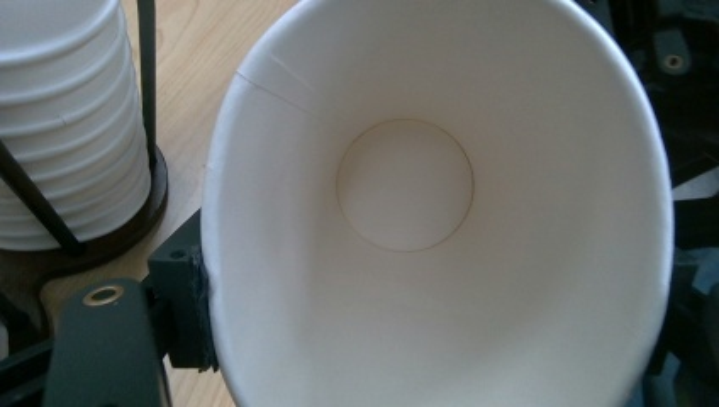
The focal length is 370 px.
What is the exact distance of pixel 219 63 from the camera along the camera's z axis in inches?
11.90

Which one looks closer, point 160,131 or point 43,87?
point 43,87

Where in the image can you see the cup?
(407, 185)

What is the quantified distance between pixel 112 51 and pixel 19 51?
32 mm

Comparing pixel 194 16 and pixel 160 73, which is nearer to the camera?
pixel 160 73

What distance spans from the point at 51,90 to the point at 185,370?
136 millimetres

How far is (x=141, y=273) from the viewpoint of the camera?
19.8 centimetres

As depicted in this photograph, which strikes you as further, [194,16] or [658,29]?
[194,16]

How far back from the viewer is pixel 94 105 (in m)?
0.136

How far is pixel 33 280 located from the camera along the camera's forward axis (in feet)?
0.562

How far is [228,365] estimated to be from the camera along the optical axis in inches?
2.68

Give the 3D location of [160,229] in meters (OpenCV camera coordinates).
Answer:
(-0.116, 0.015, 0.214)

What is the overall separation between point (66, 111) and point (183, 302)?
0.107 m

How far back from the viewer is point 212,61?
11.83 inches

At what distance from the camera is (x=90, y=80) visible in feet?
0.420

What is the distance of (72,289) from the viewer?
18.4 cm

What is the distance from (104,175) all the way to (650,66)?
8.81 inches

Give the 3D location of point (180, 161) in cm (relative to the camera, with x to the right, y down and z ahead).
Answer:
(-11.8, -2.8, 24.2)
